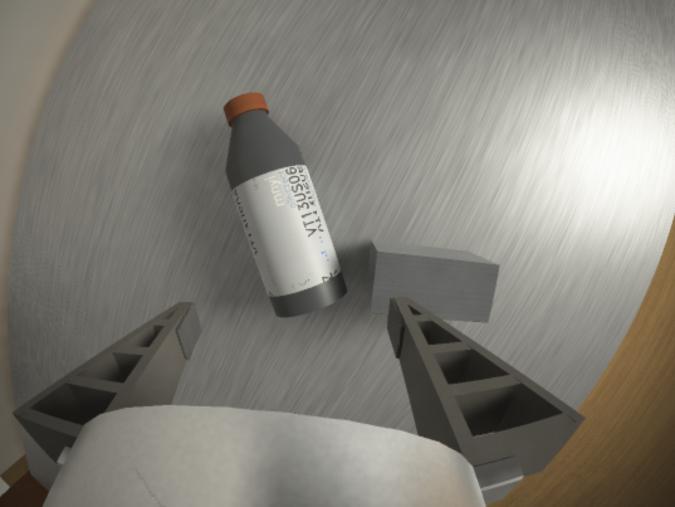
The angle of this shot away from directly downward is 9 deg.
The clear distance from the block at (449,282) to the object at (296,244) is 15 millimetres.
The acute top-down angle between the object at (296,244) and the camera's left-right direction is 72 deg.
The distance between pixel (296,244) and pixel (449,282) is 95 millimetres.
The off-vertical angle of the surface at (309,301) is 79 deg.
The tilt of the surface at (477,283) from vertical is 90 deg.
